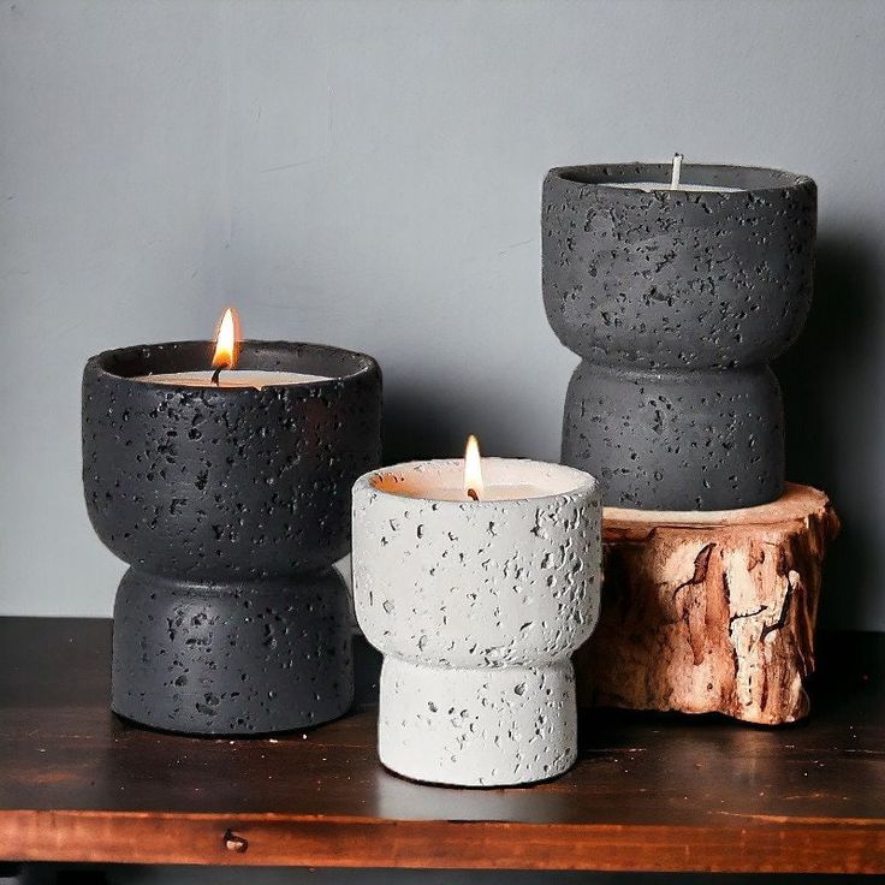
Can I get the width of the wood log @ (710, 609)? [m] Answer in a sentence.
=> The real width of the wood log @ (710, 609) is roughly 0.102 meters.
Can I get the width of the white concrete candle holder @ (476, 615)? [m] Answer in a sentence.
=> The real width of the white concrete candle holder @ (476, 615) is roughly 0.075 meters.
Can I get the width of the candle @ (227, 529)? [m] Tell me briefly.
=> The real width of the candle @ (227, 529) is roughly 0.083 meters.
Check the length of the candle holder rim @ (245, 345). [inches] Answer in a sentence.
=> The object referred to as the candle holder rim @ (245, 345) is roughly 3.9 inches long.
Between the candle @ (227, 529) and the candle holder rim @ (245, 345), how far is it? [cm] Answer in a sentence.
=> The segment joining the candle holder rim @ (245, 345) and the candle @ (227, 529) has a length of 9.9 centimeters.
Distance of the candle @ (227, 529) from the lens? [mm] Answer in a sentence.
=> Seen from the camera, the candle @ (227, 529) lies at a depth of 771 millimeters.
